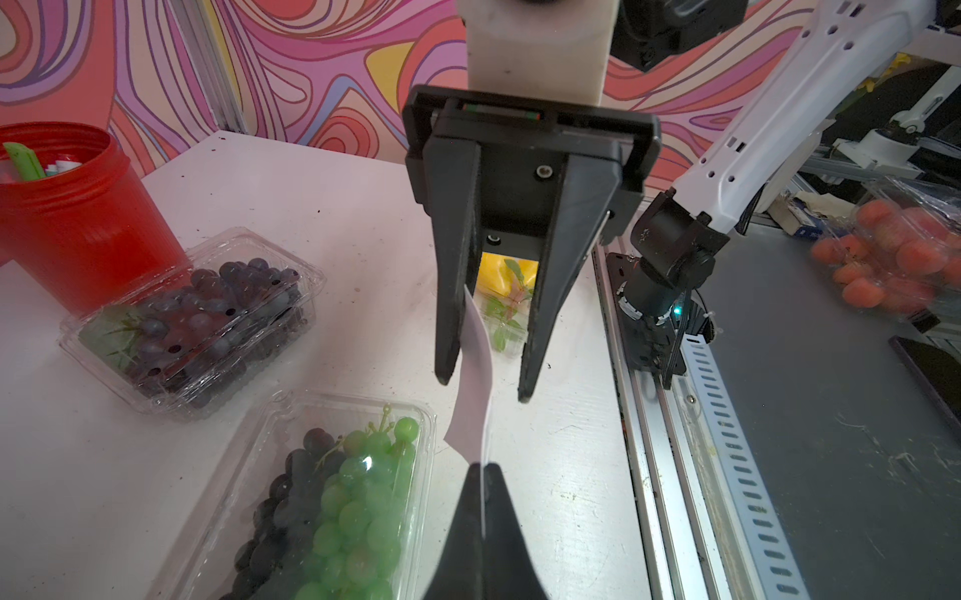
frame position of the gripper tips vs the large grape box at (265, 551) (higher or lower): higher
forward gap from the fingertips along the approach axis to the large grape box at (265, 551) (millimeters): 56
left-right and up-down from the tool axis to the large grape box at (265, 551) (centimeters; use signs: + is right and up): [-13.5, -14.0]
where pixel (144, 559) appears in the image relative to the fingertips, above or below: below
